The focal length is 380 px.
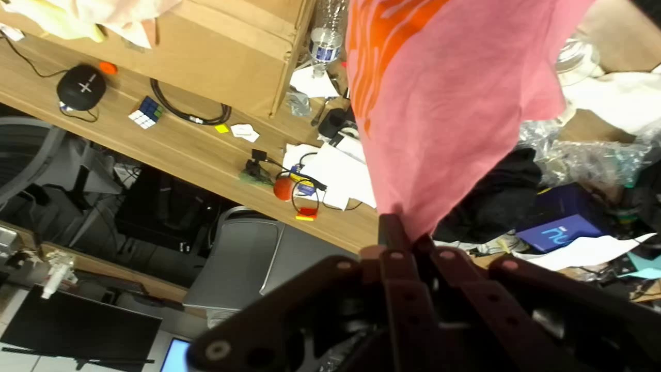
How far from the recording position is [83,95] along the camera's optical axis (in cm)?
98.9

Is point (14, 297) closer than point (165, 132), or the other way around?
point (165, 132)

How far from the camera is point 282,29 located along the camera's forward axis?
510 mm

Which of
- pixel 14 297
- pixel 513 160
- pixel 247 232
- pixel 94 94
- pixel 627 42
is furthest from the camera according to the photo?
pixel 14 297

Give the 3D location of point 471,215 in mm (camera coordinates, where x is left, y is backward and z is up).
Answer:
(-331, -902, -66)

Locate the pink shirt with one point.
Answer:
(455, 103)

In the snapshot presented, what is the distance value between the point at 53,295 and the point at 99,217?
2.086 ft

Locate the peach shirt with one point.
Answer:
(121, 13)

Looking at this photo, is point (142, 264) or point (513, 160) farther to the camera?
point (142, 264)

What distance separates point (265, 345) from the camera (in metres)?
0.087

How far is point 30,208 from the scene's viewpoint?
2.742 meters

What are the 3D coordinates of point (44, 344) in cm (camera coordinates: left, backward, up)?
(189.1, -249.2, -102.7)

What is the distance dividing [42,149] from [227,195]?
3.168ft

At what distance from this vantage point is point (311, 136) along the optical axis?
1088 millimetres

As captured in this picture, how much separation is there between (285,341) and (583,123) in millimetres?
966

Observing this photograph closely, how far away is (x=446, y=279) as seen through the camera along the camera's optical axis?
0.373 ft

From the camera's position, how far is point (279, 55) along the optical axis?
0.549 m

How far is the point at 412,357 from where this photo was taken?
7.4cm

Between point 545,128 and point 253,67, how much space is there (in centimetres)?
65.9
